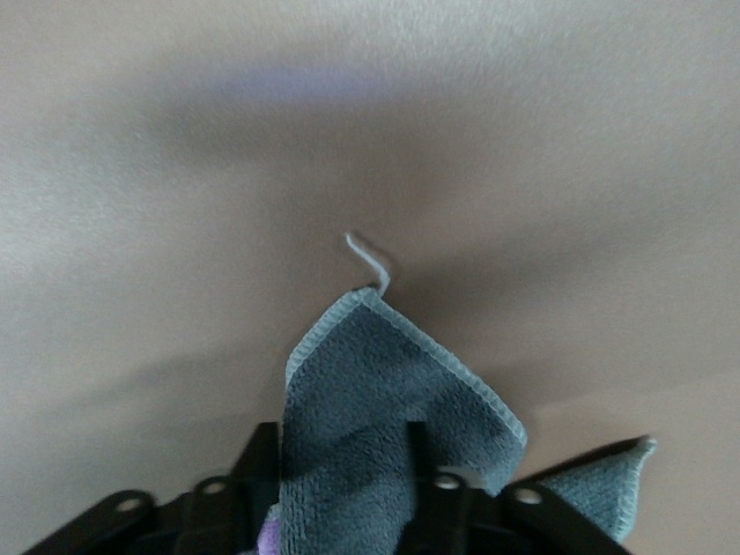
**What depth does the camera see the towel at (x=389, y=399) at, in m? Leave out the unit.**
0.15

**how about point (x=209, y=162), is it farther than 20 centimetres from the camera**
no

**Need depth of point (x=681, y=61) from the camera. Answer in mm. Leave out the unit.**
118

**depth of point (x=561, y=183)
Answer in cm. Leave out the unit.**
13

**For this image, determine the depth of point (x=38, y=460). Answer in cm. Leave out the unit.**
19

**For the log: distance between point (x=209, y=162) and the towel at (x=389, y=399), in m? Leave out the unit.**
0.09

